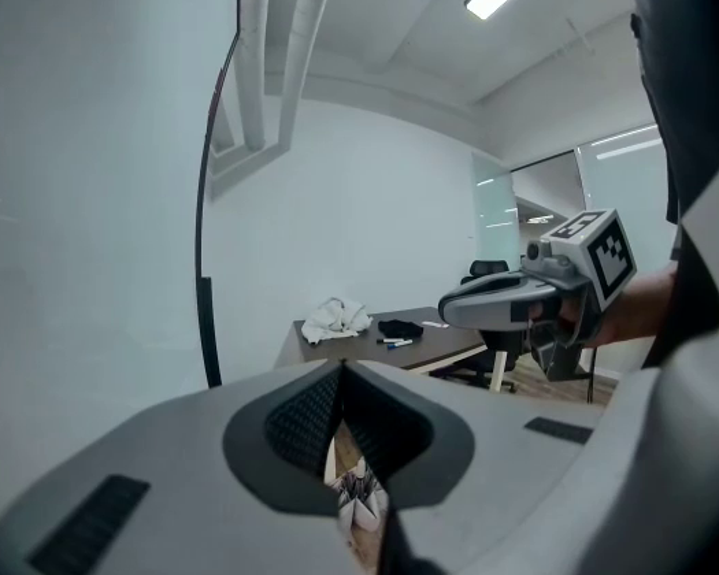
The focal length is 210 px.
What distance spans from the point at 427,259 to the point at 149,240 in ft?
5.994

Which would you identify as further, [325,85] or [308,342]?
[325,85]

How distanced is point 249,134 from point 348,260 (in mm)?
1133

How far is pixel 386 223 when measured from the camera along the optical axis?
1601mm

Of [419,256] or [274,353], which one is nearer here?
[274,353]

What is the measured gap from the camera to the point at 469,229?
191.8 centimetres

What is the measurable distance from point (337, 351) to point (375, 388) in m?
0.945

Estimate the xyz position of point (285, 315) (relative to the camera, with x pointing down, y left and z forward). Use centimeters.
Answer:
(20.6, 51.5, 140.0)

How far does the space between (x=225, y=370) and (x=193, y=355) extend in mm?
1347

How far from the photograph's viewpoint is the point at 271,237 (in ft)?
4.302

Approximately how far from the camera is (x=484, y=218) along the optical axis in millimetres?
1983

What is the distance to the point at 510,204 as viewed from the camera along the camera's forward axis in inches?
84.63

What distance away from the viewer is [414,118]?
158.6cm

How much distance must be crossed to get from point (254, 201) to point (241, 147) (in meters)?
0.452

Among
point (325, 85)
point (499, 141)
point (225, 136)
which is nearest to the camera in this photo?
point (225, 136)

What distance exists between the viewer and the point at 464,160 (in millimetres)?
1850

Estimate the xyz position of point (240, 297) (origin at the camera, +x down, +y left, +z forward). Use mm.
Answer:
(86, 805, 1276)

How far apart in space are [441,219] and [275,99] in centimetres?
177.6

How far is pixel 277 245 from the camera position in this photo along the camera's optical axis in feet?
4.364

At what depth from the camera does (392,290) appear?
1675 millimetres

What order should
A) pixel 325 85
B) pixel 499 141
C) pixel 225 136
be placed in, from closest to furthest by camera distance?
pixel 225 136 → pixel 325 85 → pixel 499 141

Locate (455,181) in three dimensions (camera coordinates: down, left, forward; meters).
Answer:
(-1.024, -0.976, 1.817)

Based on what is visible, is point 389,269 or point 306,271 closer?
point 306,271
